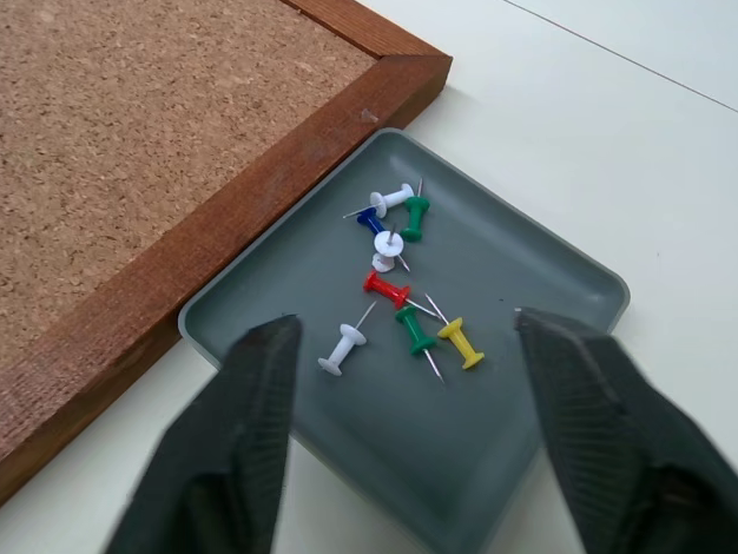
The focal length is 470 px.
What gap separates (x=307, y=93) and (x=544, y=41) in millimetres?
123

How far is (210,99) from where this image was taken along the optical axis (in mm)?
147

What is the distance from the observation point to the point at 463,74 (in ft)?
0.631

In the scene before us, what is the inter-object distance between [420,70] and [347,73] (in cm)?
2.6

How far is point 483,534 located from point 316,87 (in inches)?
5.53

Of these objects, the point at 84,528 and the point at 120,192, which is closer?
the point at 84,528

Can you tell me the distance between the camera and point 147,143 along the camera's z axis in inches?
5.40

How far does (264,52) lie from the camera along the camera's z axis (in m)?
0.160

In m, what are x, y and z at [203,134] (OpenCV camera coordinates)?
(-0.051, -0.043, 0.141)

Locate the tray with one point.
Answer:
(495, 408)

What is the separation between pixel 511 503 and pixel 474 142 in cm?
12.5

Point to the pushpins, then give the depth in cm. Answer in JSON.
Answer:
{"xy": [415, 332], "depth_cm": 13.1}

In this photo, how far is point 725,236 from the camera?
17.1 centimetres

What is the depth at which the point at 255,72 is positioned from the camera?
15.5 cm

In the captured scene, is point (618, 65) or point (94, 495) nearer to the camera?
point (94, 495)

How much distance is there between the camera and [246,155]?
0.140 m

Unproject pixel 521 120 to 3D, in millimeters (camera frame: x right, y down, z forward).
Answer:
(61, -62, 185)

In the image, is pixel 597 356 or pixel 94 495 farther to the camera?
pixel 94 495

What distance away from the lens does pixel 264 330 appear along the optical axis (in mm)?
102
